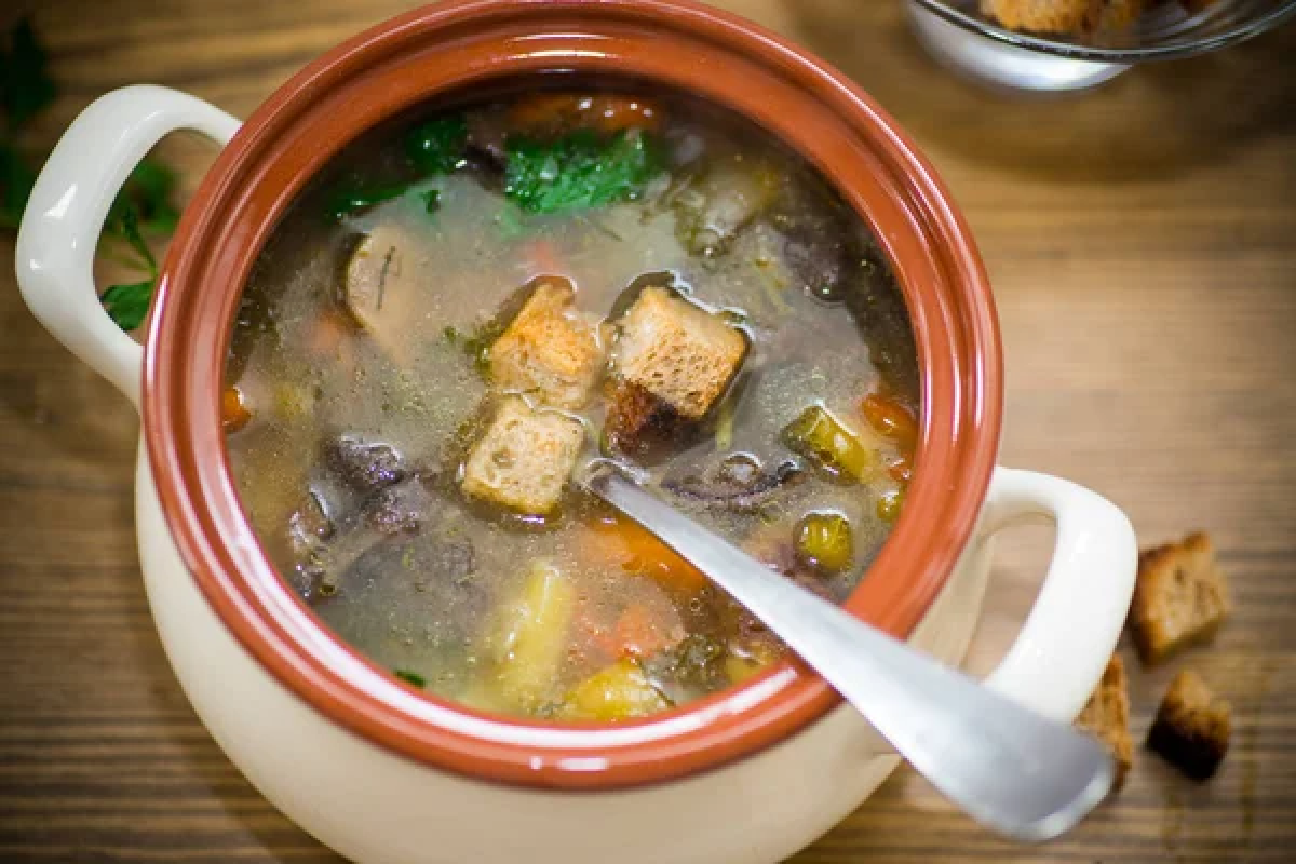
viewer distance to the diced potato at x=534, y=638 (metres) = 0.38
viewer distance to the green vegetable in soup at x=577, y=171 (metres) = 0.41
viewer distance to the bread crust at x=1178, y=597 (metres) = 0.43
viewer distance to the white spoon at x=901, y=687 (metres) = 0.34
viewer distance to the carrot piece at x=638, y=554 (metres) = 0.39
viewer distance to point x=547, y=335 (metres) = 0.40
the carrot piece at x=638, y=554 ↔ the toasted bread cube at x=666, y=368 distance (metres) = 0.03
closer to camera (the toasted bread cube at x=666, y=368 vs point x=1087, y=437) = toasted bread cube at x=666, y=368
